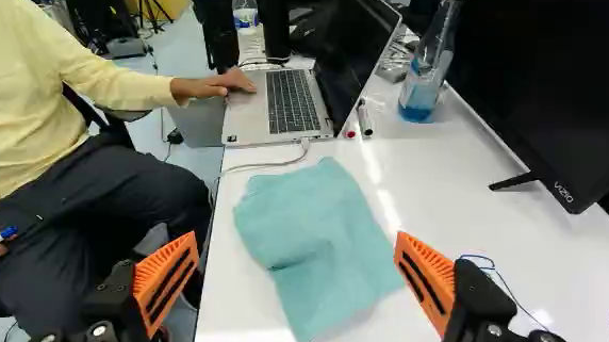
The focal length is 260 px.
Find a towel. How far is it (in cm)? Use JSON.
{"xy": [314, 243], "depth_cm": 31.5}
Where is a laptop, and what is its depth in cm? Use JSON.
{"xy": [292, 103], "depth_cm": 57.9}
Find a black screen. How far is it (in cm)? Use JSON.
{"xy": [547, 77], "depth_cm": 34.2}
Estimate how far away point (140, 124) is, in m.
1.89
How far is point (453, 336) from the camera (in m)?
0.12
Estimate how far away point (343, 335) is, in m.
0.28
